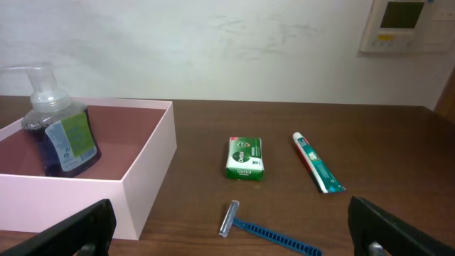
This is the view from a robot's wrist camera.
<question>In a y-up frame laid over the photo, is the y component of the offset vector from the blue razor seen at column 264, row 233 toward the green soap pack seen at column 244, row 164 negative or positive?</question>
<answer>Positive</answer>
<question>If a level laser beam moves downward across the image from its top, which of the green soap pack seen at column 244, row 164 or the blue razor seen at column 264, row 233 does it cross first?</question>
<answer>The green soap pack</answer>
